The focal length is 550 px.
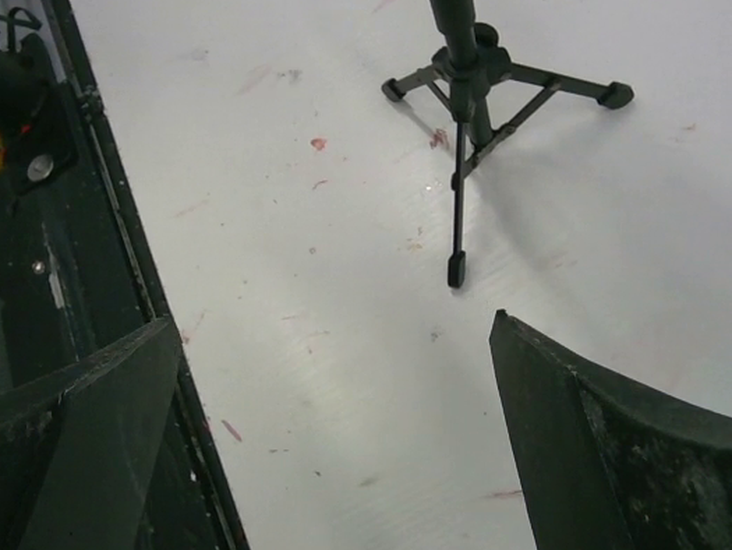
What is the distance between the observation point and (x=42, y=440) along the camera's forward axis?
3.31 inches

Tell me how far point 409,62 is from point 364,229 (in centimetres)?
13.7

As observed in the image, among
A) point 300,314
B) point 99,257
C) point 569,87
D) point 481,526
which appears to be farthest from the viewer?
point 99,257

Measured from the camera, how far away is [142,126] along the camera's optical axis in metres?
0.479

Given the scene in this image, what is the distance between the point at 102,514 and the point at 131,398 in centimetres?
2.3

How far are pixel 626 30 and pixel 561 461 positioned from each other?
0.351 metres

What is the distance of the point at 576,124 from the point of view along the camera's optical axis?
34.9 cm

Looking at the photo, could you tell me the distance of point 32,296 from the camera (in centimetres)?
45.2

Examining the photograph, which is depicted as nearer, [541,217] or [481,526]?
[481,526]

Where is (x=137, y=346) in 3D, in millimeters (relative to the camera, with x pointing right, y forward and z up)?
(-51, 121, -16)

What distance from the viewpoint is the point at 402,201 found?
0.372 metres

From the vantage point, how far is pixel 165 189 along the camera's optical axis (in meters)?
0.446

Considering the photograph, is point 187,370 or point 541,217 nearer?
point 541,217

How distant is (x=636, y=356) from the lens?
297 millimetres

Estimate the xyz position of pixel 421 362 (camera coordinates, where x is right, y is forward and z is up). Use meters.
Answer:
(0.033, 0.333, -0.052)

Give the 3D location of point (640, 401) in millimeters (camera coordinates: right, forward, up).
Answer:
(44, 88, -20)

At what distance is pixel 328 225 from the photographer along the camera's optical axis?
385mm

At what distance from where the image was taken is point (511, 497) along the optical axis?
0.295 metres

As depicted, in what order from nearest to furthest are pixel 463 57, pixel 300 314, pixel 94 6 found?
pixel 463 57
pixel 300 314
pixel 94 6

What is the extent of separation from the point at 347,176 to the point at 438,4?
0.169 metres

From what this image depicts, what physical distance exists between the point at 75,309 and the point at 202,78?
0.730 ft

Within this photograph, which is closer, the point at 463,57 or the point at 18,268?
the point at 463,57

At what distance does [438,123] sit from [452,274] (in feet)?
0.382
